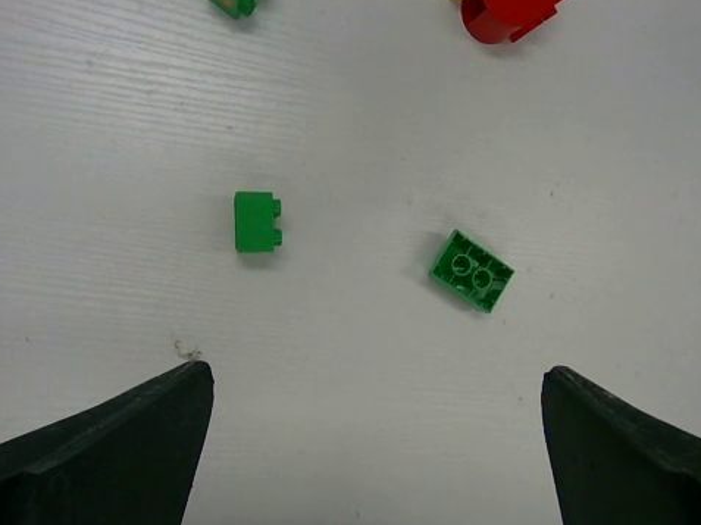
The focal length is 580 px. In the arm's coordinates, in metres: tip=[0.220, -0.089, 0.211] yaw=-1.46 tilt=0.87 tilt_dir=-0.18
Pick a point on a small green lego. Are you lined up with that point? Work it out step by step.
Small green lego: at (466, 268)
Spot straight below the gripper: (278, 319)
Gap right in the image ≈ 0.110 m
Gap up in the image ≈ 0.030 m
Image right, in the arm's axes = (cos(yaw), sin(yaw)) = (cos(-1.46), sin(-1.46)) = (0.111, -0.994)
Image up, in the arm's axes = (-sin(yaw), cos(yaw)) = (0.994, 0.111)
Move = gap right * image right + gap up * image up = 0.110 * (0.111, -0.994) + 0.030 * (0.994, 0.111) = (0.042, -0.106) m
Goal = tip + move = (0.220, -0.089) + (0.042, -0.106) = (0.262, -0.195) m
Distance to move = sqrt(0.042^2 + (-0.106)^2) = 0.114 m
Lined up (within 0.02 m)? 0.114 >= 0.02, so no
